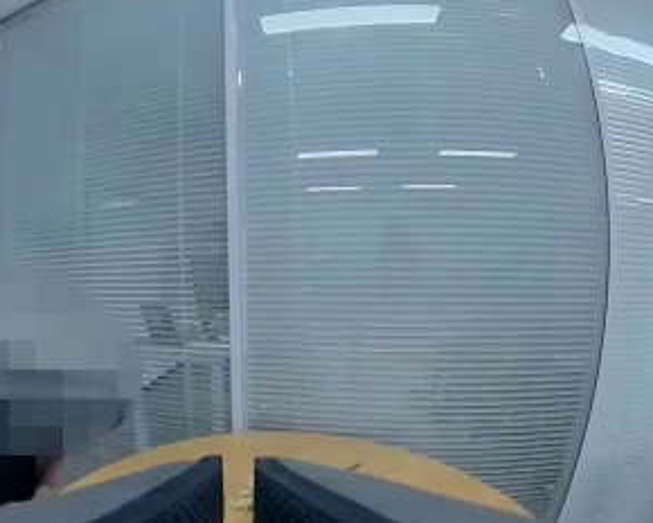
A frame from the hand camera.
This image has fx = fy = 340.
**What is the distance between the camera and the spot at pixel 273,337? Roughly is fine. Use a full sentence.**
The estimated depth of the spot at pixel 273,337 from the camera is 965 mm.

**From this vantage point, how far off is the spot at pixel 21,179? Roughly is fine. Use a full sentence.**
The z-distance from the camera to the spot at pixel 21,179 is 969 mm.

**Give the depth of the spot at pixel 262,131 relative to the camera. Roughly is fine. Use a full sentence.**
The camera is separated from the spot at pixel 262,131 by 966 mm.

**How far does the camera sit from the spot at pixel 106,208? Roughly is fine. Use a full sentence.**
Along the camera's viewing axis, the spot at pixel 106,208 is 967 mm out.

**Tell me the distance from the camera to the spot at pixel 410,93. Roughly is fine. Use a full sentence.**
The estimated depth of the spot at pixel 410,93 from the camera is 968 mm.

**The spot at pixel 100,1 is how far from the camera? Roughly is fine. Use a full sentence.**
From the viewpoint of this photo, the spot at pixel 100,1 is 956 mm away.

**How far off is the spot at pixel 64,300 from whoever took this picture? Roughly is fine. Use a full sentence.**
The distance from the camera to the spot at pixel 64,300 is 967 mm.

